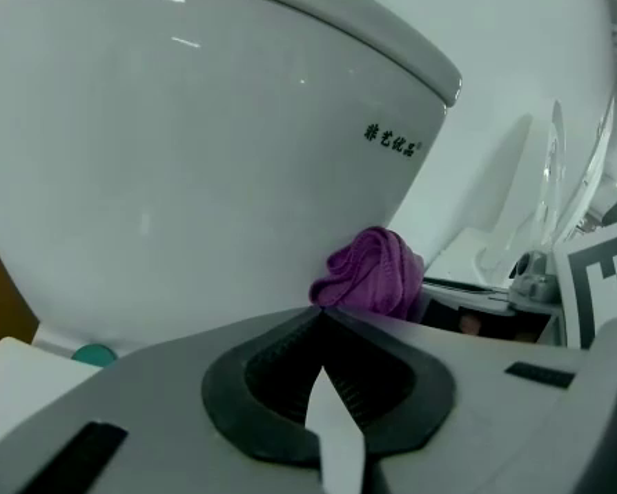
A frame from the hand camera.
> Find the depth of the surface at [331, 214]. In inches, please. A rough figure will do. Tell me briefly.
The surface at [331, 214] sits 5 inches from the camera.
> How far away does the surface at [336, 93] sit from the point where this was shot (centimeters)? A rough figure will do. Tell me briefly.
From where the picture was taken, the surface at [336, 93] is about 8 centimeters away.
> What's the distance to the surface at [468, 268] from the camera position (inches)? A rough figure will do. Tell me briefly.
The surface at [468, 268] sits 21 inches from the camera.
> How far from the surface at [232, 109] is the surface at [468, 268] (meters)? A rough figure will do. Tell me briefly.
Taking depth into account, the surface at [468, 268] and the surface at [232, 109] are 0.70 meters apart.
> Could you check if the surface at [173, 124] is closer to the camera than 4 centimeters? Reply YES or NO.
NO
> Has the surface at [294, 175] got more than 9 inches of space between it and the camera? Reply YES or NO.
NO
